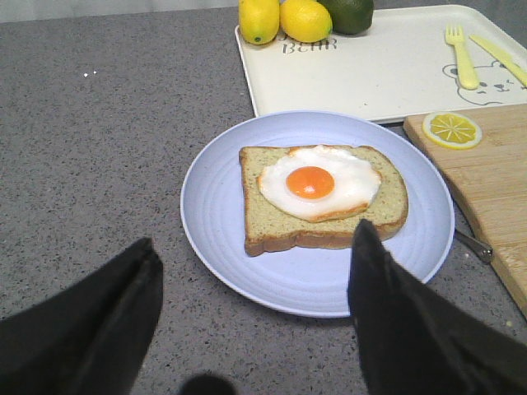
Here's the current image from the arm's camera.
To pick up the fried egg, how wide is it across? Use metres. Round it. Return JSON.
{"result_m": 0.11}
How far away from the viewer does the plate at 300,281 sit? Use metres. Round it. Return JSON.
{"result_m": 0.31}
